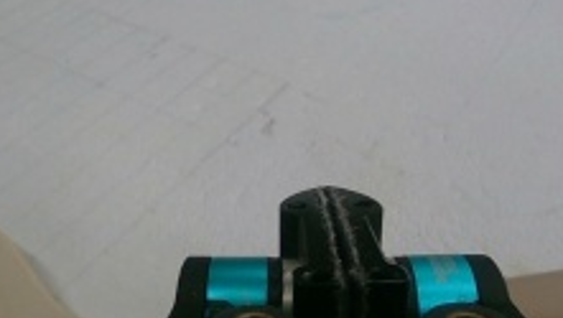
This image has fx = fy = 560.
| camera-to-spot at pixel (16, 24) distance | 0.316 meters |
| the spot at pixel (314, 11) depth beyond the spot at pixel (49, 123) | 0.066 meters |
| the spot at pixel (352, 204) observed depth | 0.089 meters |
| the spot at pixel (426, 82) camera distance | 0.264 meters |
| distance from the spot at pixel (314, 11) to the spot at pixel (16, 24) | 0.168 meters |
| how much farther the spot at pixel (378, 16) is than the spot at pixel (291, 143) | 0.075 meters |
